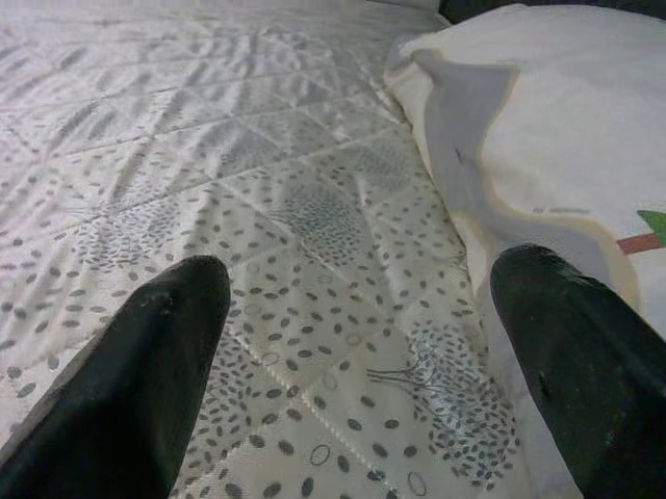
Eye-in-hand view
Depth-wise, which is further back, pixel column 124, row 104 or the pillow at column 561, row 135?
pixel column 124, row 104
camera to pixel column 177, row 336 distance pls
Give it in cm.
7
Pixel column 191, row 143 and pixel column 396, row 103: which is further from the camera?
pixel column 396, row 103
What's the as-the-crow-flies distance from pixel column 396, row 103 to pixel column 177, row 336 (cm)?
60
